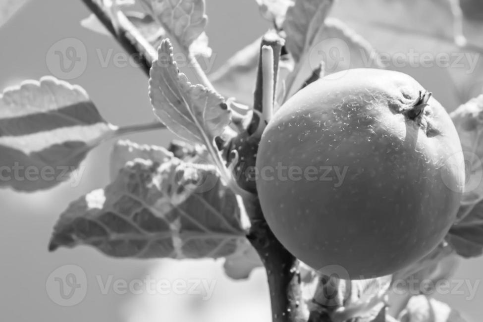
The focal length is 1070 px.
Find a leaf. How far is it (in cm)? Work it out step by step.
Position in the image: (156, 214)
Edges: (59, 219), (244, 211)
Size in pixels = sqrt((244 - 59)^2 + (219 - 211)^2) = 185 px
Actual size: about 6.1 cm
Depth = focal length * actual size / size in pixels = 1070 * 6.1 / 185 = 35.3 cm
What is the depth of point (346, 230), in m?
0.297
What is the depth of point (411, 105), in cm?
30.1
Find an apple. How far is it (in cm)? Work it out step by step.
Position in the image: (360, 174)
Edges: (296, 256), (424, 89)
Size in pixels = sqrt((424 - 296)^2 + (256 - 89)^2) = 210 px
Actual size: about 5.9 cm
Depth = focal length * actual size / size in pixels = 1070 * 5.9 / 210 = 30.1 cm
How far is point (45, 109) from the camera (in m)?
0.375
